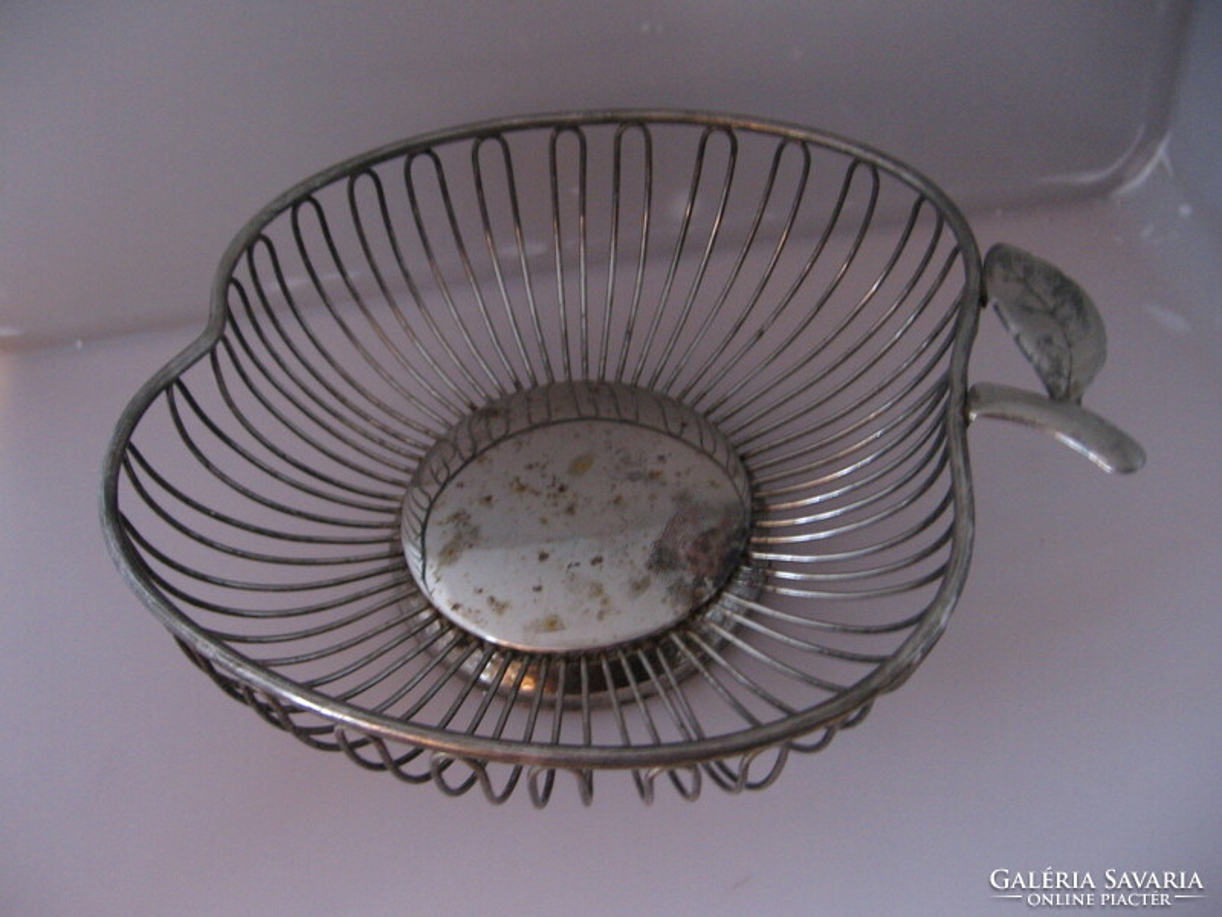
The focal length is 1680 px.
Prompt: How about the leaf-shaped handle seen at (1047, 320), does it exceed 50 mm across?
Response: no

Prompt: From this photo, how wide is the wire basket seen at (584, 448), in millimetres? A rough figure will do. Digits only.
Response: 190

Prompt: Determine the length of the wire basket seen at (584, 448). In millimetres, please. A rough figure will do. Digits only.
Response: 279

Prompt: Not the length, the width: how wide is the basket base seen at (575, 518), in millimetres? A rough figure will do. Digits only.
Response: 94

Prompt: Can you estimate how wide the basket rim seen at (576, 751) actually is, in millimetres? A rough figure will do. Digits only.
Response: 186

